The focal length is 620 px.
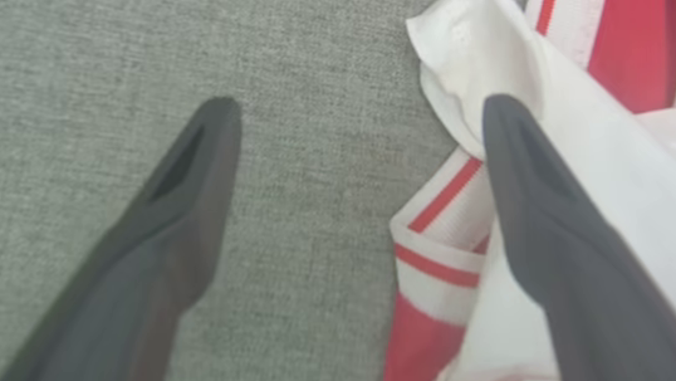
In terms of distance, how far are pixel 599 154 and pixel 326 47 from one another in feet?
0.25

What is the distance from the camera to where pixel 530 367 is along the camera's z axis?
147 millimetres

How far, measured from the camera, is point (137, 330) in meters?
0.07

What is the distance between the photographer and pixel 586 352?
70 mm

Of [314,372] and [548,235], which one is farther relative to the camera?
[314,372]

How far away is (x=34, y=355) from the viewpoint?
6.8 centimetres

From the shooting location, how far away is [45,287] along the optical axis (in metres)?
0.15

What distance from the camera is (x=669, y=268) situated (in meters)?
0.15

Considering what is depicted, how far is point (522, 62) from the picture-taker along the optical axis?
154 mm

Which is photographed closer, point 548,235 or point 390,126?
point 548,235

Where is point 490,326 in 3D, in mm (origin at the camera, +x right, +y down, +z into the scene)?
(34, 30, 144)

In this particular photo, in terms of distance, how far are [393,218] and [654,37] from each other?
9.9cm

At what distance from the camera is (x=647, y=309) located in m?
0.07

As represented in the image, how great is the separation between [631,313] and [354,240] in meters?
0.10

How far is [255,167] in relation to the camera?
0.16m

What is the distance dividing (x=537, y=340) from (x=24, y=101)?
13.3 centimetres

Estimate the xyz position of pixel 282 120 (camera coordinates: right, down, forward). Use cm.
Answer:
(-1.5, -1.9, 16.3)

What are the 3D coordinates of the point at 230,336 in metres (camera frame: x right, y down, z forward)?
(-0.025, 0.034, 0.158)

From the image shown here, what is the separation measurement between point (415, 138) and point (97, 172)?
0.08 m

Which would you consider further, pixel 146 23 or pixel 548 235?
pixel 146 23

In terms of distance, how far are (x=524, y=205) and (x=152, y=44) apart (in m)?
0.11
